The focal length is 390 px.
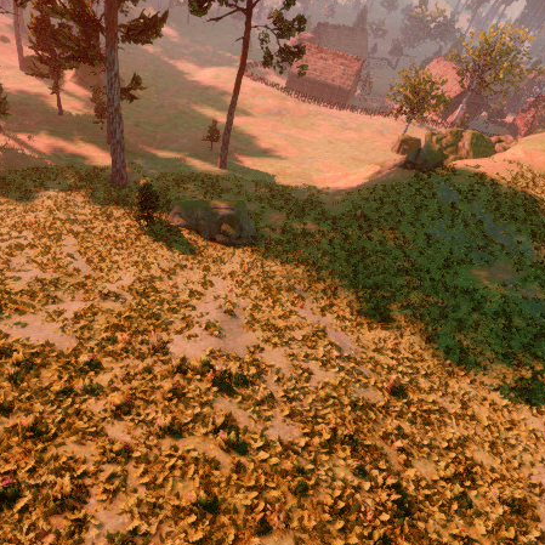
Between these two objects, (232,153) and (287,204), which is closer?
(287,204)

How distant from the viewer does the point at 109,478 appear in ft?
27.8

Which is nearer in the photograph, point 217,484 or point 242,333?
point 217,484

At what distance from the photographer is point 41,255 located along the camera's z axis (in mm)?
18965

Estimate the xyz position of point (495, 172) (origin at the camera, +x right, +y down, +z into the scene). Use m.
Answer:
(16.33, -7.41, 30.82)

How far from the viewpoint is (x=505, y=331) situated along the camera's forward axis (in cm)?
2053

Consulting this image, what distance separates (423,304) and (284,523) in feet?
54.1

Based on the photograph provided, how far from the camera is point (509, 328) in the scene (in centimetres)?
2092

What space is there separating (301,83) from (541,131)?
47184 millimetres

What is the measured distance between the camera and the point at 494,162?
32802 mm

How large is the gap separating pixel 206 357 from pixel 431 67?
8985 cm

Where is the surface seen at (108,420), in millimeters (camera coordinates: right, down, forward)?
(-4423, 3969, 10013)

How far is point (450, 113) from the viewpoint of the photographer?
258 ft

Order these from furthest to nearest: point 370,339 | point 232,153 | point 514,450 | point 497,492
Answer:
point 232,153 > point 370,339 > point 514,450 > point 497,492

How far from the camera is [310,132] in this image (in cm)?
5947

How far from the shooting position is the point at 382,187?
32.7 meters

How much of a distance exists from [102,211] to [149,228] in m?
4.13

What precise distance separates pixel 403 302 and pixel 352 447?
1261cm

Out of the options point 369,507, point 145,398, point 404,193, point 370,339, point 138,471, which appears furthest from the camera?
point 404,193

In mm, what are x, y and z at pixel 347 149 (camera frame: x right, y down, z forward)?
(9685, -16333, 52982)

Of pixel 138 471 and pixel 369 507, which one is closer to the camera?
pixel 138 471

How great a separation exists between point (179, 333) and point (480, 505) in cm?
1085

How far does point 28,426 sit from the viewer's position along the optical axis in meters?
9.05
